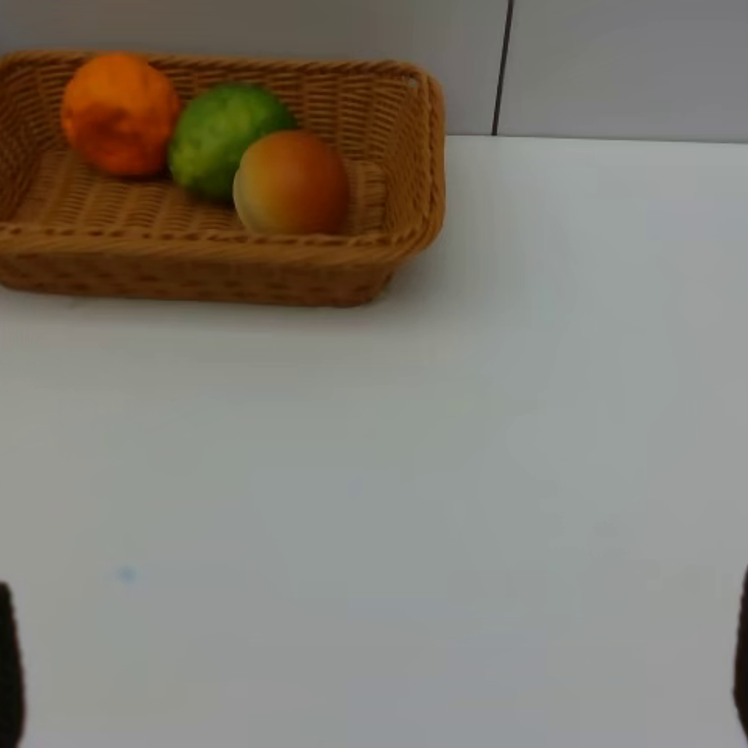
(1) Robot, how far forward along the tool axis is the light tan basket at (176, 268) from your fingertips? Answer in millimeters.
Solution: Looks like 409 millimeters.
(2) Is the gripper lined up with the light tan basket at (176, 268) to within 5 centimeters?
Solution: no
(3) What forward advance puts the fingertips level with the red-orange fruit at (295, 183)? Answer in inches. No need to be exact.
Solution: About 17 inches along the axis.
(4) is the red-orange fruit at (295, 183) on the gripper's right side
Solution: no
